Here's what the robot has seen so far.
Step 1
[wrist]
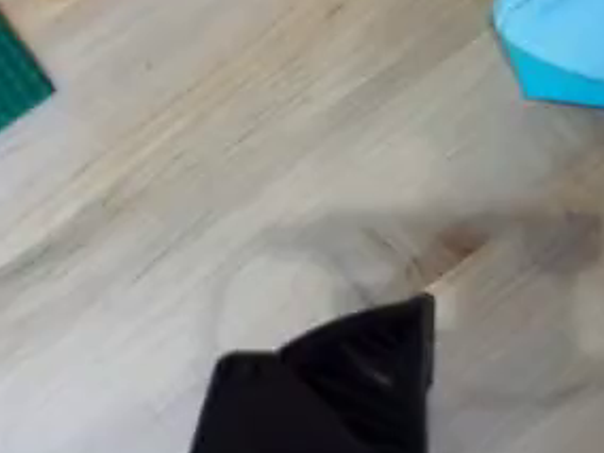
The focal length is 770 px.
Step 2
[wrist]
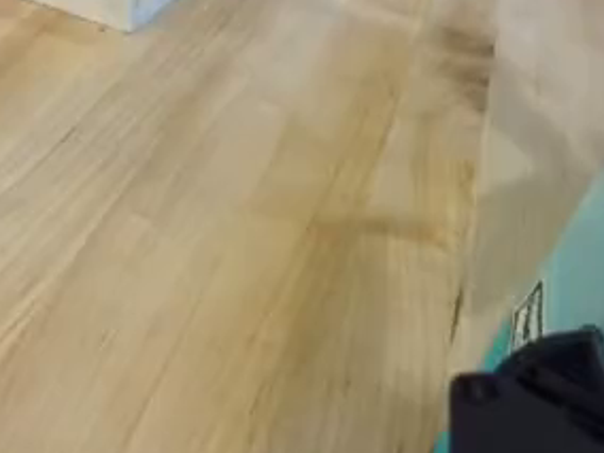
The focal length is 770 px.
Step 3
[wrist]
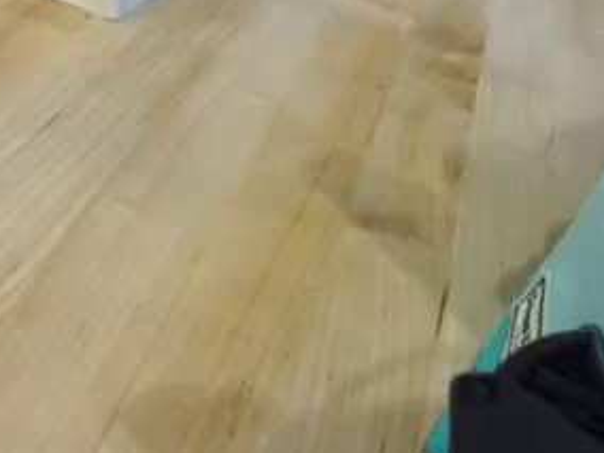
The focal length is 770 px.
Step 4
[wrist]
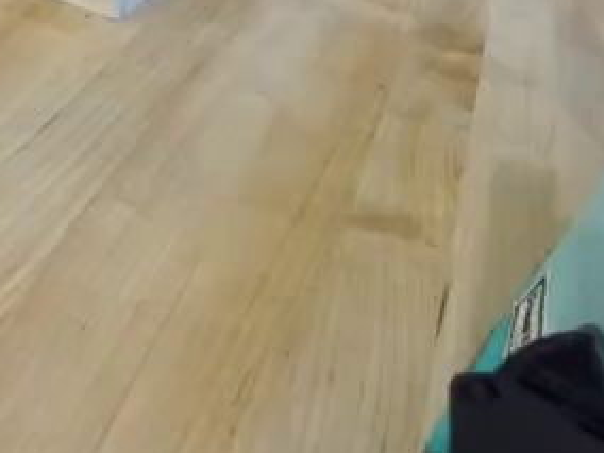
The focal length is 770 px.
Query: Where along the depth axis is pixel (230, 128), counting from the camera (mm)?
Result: 359 millimeters
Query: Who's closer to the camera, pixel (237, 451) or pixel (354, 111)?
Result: Pixel (237, 451)
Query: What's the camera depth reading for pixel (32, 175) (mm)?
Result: 314 millimeters
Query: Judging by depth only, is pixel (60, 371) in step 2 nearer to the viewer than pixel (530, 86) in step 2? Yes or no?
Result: Yes
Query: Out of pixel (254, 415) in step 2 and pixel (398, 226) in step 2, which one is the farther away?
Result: Pixel (398, 226) in step 2
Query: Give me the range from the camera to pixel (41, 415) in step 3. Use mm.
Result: 239 millimeters
